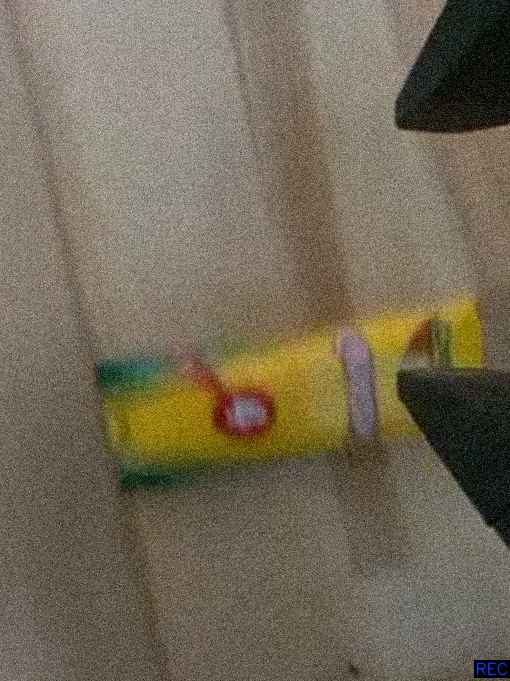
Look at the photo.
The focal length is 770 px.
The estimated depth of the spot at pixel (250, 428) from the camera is 18.9 cm.
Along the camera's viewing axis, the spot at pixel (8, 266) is 20.2 cm out.
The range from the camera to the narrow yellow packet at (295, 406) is 18.8 cm.
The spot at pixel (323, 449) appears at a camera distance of 19.4 cm.
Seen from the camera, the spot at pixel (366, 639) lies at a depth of 20.8 cm.
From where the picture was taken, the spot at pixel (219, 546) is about 20.5 cm away.
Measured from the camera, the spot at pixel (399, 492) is 20.6 cm away.
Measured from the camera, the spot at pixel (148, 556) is 20.4 cm away.
